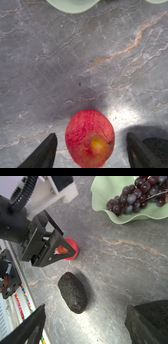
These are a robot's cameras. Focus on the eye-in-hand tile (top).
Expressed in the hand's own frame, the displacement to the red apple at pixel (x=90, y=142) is 0.2cm right, 0.3cm down and 0.0cm back.
